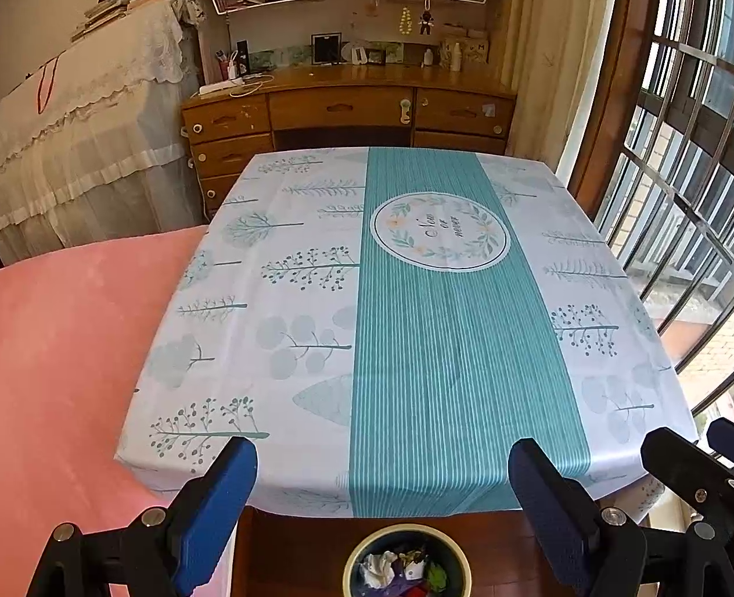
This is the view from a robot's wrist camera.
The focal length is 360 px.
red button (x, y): Can't see any red button
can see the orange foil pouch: N
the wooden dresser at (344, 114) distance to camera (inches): 44.7
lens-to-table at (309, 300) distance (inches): 16.4
